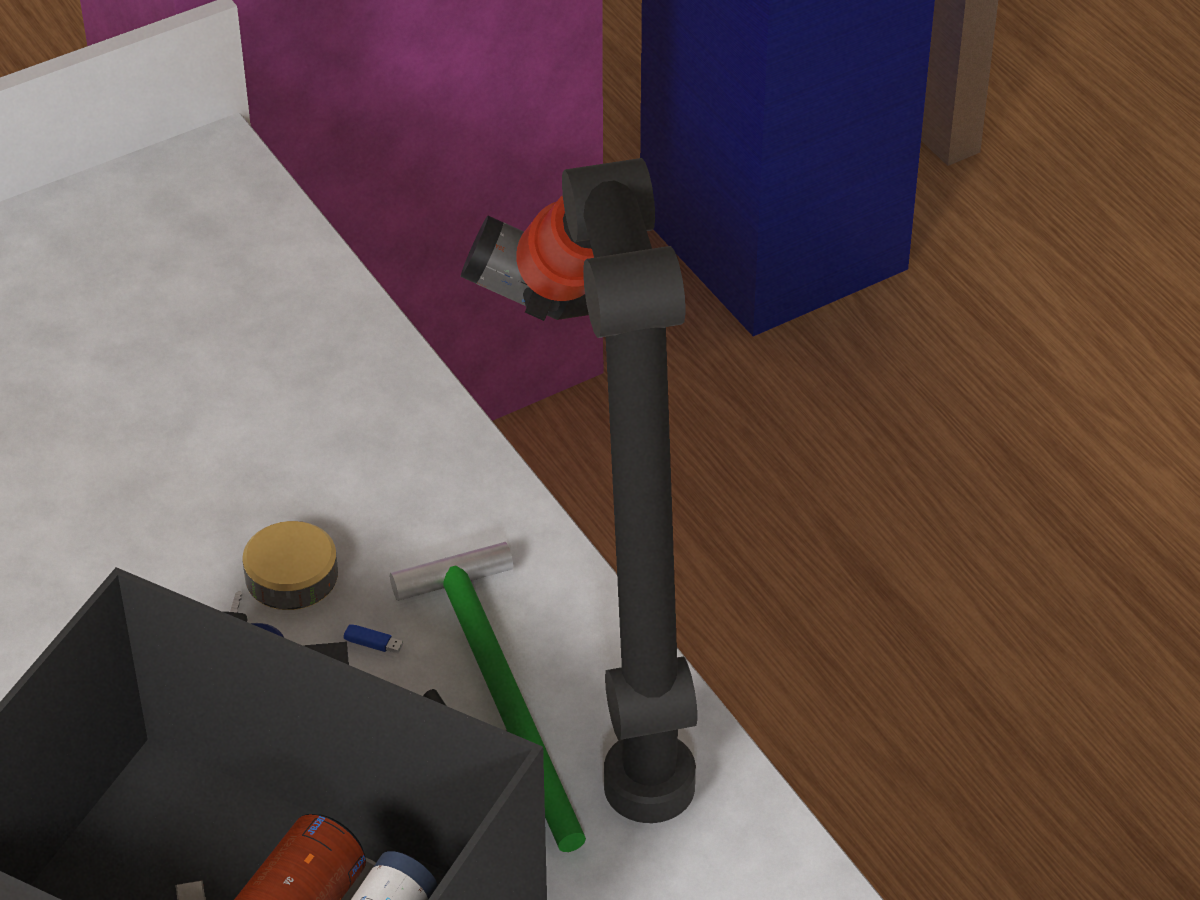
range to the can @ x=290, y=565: 2.68m
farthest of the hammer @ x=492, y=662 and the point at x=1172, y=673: the point at x=1172, y=673
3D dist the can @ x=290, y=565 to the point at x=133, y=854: 0.32m
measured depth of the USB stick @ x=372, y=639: 2.65m
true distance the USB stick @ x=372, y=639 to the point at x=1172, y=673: 1.51m
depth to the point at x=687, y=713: 2.43m
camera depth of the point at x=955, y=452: 4.10m
